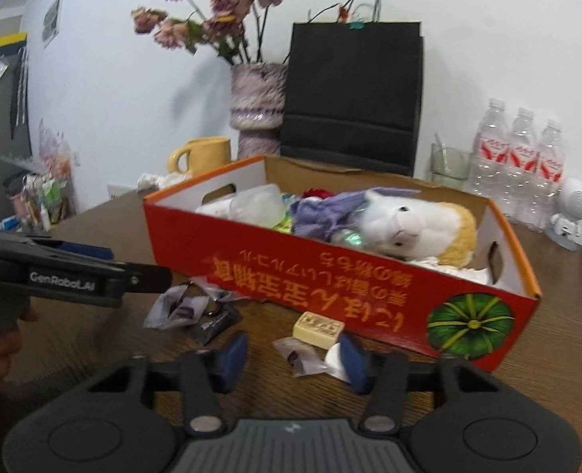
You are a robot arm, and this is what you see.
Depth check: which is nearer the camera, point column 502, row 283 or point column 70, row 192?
point column 502, row 283
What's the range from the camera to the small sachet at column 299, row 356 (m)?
0.177 meters
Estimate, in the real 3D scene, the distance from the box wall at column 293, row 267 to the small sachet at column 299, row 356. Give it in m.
0.061 meters
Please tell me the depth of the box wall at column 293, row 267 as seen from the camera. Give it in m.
0.204 meters
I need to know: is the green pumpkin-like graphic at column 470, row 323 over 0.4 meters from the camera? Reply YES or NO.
NO
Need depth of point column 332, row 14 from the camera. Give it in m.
0.510 meters
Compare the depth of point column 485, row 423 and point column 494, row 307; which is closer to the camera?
point column 485, row 423
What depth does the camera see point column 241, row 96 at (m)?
0.564 meters
